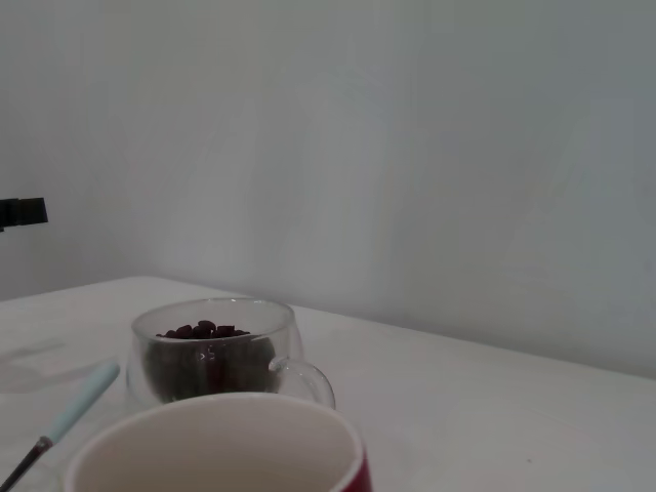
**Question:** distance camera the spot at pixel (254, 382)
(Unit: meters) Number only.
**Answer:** 0.322

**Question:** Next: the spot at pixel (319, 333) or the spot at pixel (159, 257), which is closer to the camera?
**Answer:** spot at pixel (319, 333)

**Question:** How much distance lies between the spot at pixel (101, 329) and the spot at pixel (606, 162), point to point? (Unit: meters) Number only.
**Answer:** 0.466

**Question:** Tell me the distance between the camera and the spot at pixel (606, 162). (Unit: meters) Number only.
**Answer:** 0.451

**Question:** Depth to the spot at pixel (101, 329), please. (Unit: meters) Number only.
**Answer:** 0.600

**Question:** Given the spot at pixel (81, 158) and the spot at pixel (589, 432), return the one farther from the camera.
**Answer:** spot at pixel (81, 158)

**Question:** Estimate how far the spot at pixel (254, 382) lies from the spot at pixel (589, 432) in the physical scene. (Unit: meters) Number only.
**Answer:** 0.213

